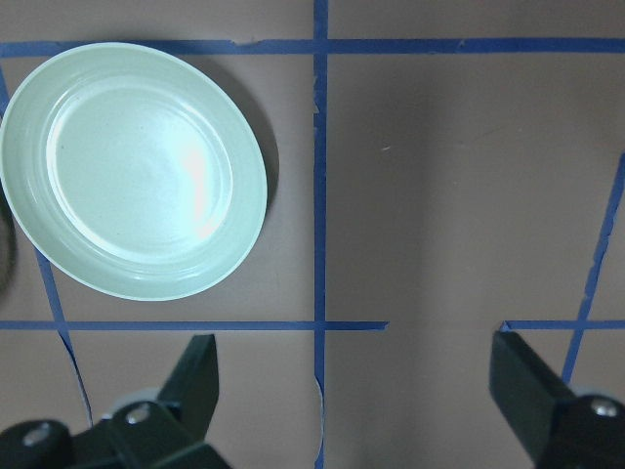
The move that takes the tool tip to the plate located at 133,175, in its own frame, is 16 centimeters left, 4 centimeters up and 21 centimeters forward.
